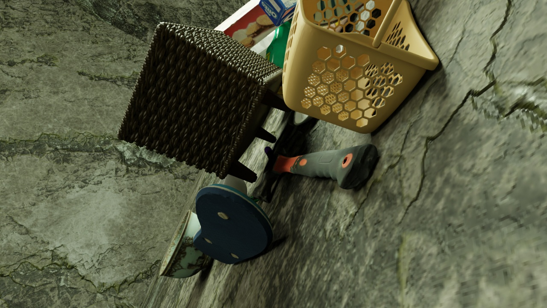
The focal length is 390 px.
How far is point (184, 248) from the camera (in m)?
0.862
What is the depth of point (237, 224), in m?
0.557
